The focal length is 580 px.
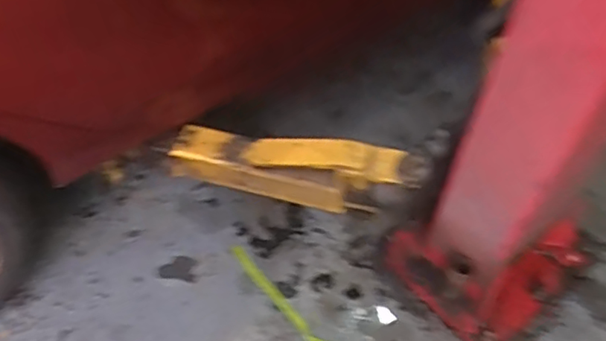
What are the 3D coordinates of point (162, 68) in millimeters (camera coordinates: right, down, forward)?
(-310, -225, 1293)

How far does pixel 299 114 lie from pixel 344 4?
0.353 meters

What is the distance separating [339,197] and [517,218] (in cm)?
40.7

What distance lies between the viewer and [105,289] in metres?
1.427

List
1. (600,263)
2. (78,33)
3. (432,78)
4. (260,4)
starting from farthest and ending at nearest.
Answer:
1. (432,78)
2. (600,263)
3. (260,4)
4. (78,33)

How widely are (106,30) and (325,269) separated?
2.474 feet

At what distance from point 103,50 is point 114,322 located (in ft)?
2.090

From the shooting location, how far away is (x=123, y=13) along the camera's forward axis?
118.2 centimetres

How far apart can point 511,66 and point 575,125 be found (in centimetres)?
13.8

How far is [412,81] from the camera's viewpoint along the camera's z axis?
186.9 centimetres

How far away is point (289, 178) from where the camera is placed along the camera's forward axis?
4.433ft

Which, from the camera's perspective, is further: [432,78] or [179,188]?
[432,78]

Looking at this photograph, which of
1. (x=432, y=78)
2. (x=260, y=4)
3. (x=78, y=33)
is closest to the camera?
(x=78, y=33)

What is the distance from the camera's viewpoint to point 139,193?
1.579 metres

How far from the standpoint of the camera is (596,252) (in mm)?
1487

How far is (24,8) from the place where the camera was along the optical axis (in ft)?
3.605

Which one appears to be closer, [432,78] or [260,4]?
[260,4]

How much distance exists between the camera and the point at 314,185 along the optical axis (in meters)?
1.333

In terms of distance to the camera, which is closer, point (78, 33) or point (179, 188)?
point (78, 33)

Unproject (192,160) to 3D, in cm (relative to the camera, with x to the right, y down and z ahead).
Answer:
(-26.4, -2.4, 139.7)

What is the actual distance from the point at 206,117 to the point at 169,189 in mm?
239

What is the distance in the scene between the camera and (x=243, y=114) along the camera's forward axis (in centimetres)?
158.0

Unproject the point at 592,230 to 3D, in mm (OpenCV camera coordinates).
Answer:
(766, 159, 1547)
